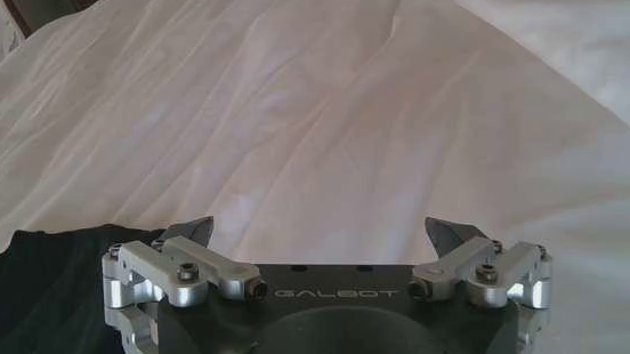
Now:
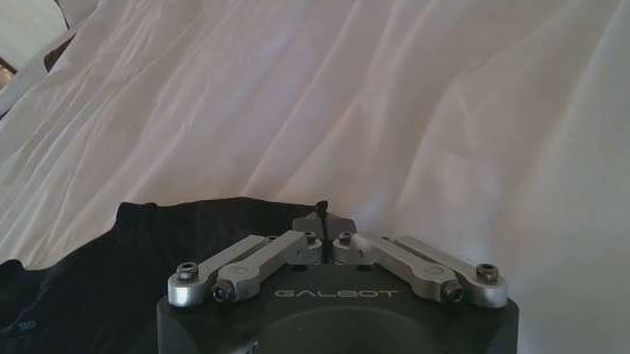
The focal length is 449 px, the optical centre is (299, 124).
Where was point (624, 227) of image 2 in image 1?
[285, 231]
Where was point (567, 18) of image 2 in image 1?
[309, 122]
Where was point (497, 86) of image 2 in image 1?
[266, 158]
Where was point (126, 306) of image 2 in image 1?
[11, 303]
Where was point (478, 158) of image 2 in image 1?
[245, 199]
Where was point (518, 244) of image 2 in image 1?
[246, 243]
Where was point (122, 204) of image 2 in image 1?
[17, 232]
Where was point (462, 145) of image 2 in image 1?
[240, 192]
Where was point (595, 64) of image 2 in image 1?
[302, 150]
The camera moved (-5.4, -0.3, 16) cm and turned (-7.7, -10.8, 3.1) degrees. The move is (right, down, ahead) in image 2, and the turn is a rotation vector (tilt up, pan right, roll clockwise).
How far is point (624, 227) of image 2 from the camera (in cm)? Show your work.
Match in image 1: (285, 231)
Lens distortion: small
Corrected for the turn = (285, 231) rotated by (7.7, 10.8, -3.1) degrees = (374, 168)
Disparity in x = 374 − 624 = -250 px
Pixels from centre = 374 − 299 = 75 px
Depth = (focal length × move right − pixels from centre × move ahead) ÷ disparity = (449 × (-5.4) − 75 × 16) ÷ (-250) = (-2424.6 − 1200) ÷ (-250) = -3624.6 ÷ (-250) = 14.5 cm
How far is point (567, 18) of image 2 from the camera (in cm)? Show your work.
Match in image 1: (309, 122)
Lens distortion: small
Corrected for the turn = (309, 122) rotated by (7.7, 10.8, -3.1) degrees = (394, 57)
Disparity in x = 394 − 567 = -173 px
Pixels from centre = 394 − 299 = 95 px
Depth = (focal length × move right − pixels from centre × move ahead) ÷ disparity = (449 × (-5.4) − 95 × 16) ÷ (-173) = (-2424.6 − 1520) ÷ (-173) = -3944.6 ÷ (-173) = 22.8 cm
